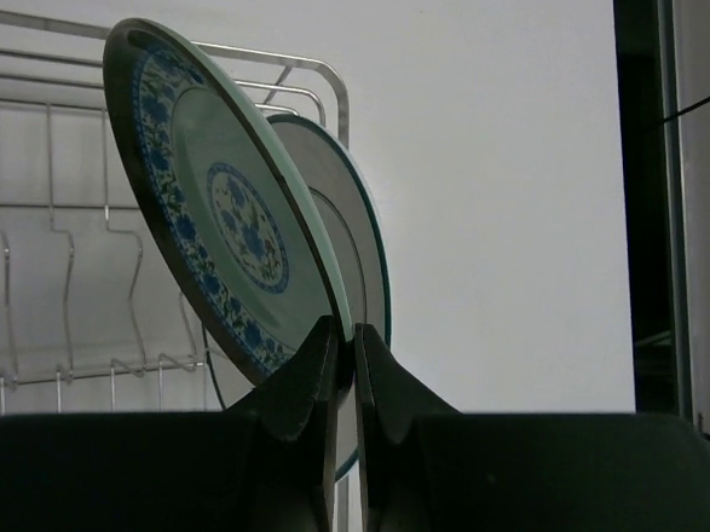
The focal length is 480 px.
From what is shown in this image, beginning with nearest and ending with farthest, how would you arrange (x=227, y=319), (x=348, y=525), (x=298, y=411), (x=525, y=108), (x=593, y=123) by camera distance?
(x=298, y=411), (x=227, y=319), (x=348, y=525), (x=525, y=108), (x=593, y=123)

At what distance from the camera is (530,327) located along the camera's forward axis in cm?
49.2

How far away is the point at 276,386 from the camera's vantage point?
0.298 ft

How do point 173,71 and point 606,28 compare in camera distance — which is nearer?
point 173,71

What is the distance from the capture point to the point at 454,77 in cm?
43.5

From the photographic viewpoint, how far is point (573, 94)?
50.0cm

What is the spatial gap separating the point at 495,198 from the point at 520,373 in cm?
18.1

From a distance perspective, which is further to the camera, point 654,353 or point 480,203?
point 654,353

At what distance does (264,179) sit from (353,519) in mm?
356

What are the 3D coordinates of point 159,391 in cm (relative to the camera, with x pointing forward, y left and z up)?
(34.5, 14.3, -9.1)

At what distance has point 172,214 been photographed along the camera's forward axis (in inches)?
8.79

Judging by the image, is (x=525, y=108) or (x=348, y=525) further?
(x=525, y=108)

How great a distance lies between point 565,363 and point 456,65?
0.330m

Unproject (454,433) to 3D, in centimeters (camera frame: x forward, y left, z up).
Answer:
(3.6, -0.8, -1.3)

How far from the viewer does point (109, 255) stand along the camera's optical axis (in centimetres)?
32.6

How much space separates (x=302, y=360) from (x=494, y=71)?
0.430m

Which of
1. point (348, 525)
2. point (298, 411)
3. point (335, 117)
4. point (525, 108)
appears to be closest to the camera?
point (298, 411)

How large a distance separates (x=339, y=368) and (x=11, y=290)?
0.924 ft

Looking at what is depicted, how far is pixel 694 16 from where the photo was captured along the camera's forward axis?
2.102 ft

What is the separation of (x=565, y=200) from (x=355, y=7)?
288mm

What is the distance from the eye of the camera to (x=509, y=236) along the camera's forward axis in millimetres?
474

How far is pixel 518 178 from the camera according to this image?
47.4 cm

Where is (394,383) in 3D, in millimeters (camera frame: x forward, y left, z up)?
(92, -8, -23)
